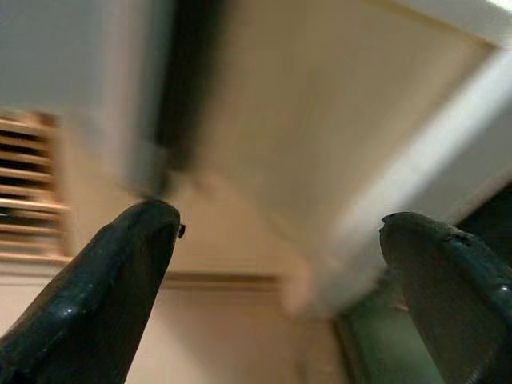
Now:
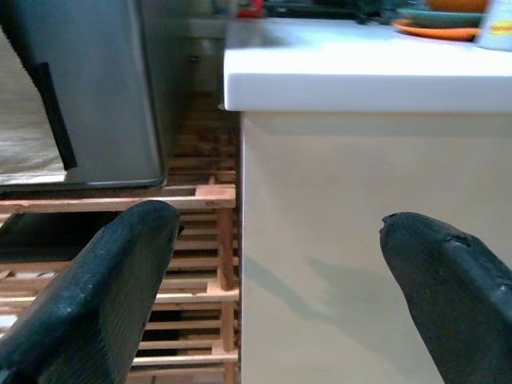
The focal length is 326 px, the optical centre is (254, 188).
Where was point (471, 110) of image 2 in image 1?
out of view
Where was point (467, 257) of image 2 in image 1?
on the gripper
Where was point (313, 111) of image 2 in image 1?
out of view
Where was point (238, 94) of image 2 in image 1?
out of view
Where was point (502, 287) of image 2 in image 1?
on the gripper
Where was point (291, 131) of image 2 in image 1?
out of view
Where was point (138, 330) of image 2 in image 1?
on the gripper
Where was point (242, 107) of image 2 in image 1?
out of view
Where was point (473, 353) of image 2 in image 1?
on the gripper
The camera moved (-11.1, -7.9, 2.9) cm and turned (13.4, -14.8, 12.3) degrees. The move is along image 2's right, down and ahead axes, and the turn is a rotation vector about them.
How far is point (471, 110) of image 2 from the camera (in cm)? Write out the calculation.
Same point in image 1: out of view, so can't triangulate
Estimated depth ~ 30.4 cm
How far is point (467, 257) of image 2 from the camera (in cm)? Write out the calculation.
Same point in image 1: it moves with the camera, so can't triangulate
Estimated depth ~ 6.8 cm
